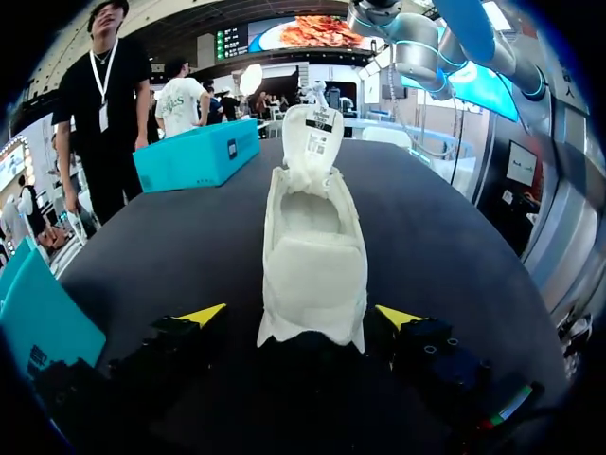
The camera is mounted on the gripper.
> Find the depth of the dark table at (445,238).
~27.1 centimetres.
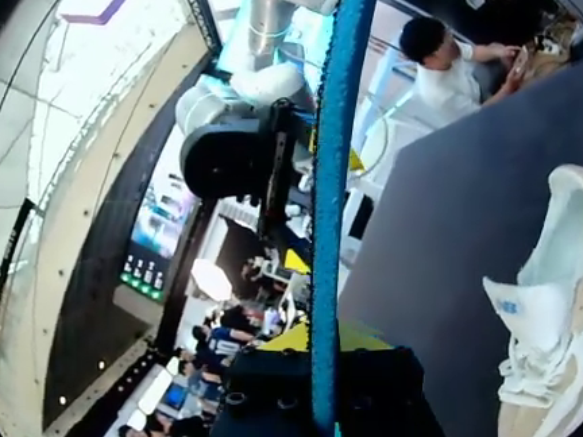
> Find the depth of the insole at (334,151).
~6.2 centimetres.
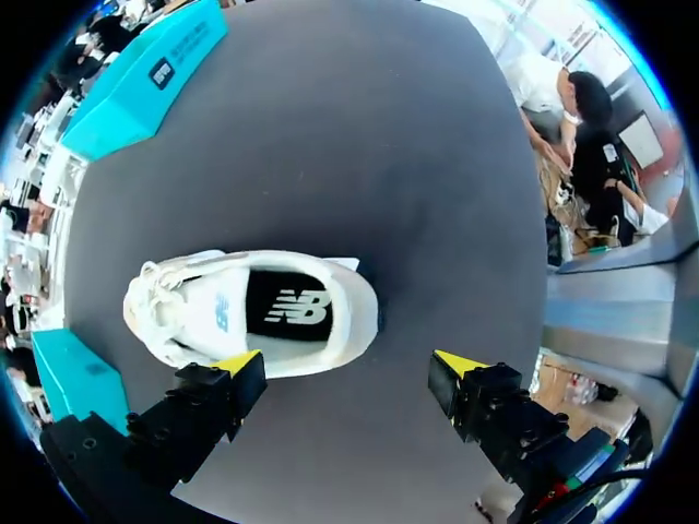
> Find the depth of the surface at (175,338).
~14.5 centimetres.
